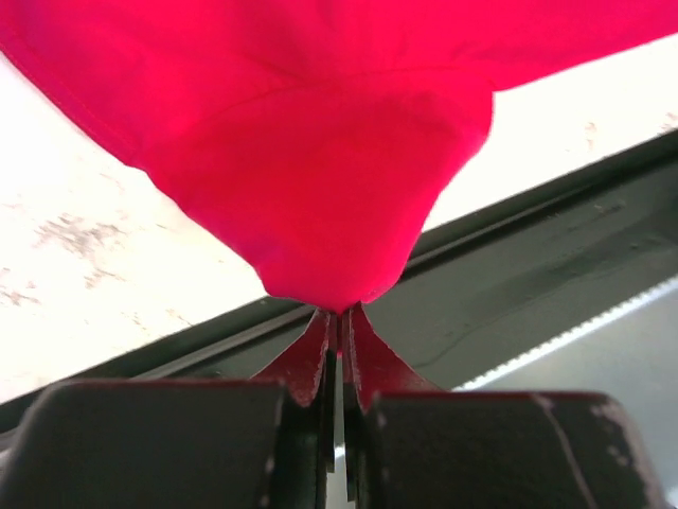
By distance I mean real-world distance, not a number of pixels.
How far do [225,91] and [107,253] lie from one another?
10.7 cm

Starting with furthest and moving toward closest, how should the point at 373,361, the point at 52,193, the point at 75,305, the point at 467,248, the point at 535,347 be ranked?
1. the point at 535,347
2. the point at 467,248
3. the point at 75,305
4. the point at 52,193
5. the point at 373,361

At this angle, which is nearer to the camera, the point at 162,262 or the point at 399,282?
the point at 162,262

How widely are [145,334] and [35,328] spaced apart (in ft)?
0.183

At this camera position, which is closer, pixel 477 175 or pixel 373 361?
pixel 373 361

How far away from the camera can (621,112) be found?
0.296m

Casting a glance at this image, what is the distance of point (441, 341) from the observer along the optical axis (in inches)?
12.47

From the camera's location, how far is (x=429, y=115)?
0.230m

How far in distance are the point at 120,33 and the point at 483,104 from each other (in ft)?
0.636

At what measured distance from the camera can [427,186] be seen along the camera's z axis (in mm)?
239

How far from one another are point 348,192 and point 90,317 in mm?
161

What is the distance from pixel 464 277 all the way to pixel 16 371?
286 mm

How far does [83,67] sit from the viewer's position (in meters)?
0.186

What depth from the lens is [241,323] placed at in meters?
0.265

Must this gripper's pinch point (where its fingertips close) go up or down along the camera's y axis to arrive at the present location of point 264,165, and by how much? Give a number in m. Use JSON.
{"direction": "up", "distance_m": 0.065}

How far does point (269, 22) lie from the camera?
19.7cm

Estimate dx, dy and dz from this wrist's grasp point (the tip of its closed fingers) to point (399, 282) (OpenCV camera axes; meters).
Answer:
(0.040, 0.000, 0.140)

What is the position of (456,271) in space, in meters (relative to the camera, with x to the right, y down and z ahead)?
(0.080, 0.011, 0.299)

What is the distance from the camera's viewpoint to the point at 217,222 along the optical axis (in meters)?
0.216

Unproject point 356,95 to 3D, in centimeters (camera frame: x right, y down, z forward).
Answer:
(0.6, -8.5, 21.9)

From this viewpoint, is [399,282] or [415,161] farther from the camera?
[399,282]

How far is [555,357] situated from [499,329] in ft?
0.264

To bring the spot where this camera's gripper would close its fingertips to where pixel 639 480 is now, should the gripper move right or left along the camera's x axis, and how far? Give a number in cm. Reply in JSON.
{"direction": "right", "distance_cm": 2.3}

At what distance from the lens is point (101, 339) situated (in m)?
0.240

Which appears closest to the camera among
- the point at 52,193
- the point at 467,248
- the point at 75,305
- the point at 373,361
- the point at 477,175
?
the point at 373,361

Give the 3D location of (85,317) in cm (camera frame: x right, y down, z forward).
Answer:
(-14.6, 3.5, 23.2)

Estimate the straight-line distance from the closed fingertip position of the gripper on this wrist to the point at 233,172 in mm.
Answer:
104
